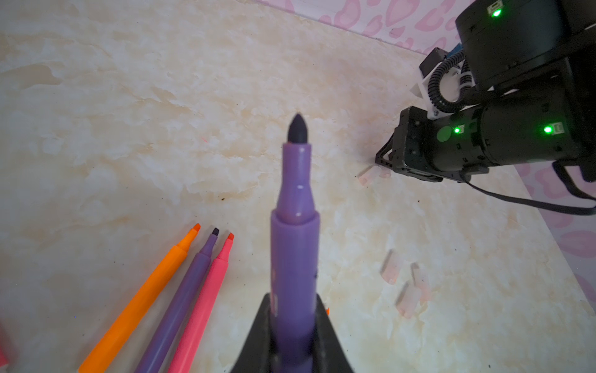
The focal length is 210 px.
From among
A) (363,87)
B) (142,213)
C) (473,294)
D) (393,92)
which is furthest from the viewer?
(393,92)

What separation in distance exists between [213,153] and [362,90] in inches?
11.85

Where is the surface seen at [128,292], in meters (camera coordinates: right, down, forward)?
(-0.136, 0.083, 0.175)

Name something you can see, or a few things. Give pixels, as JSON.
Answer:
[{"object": "purple pen", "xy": [295, 226]}]

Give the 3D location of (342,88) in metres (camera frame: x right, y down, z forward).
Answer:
(0.095, -0.165, 0.376)

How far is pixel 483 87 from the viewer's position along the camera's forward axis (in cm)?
16.7

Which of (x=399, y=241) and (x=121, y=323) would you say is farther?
(x=399, y=241)

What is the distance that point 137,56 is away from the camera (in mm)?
259

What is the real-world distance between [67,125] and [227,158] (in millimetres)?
153

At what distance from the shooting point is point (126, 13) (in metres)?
0.276

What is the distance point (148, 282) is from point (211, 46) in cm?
29.6

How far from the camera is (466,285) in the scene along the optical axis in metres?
0.307

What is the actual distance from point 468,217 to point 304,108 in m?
0.338

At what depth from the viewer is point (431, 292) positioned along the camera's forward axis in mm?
281

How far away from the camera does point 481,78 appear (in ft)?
0.537

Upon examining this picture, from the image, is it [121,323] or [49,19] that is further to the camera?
[49,19]

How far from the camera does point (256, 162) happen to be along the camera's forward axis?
26.1 cm

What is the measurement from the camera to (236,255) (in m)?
0.214
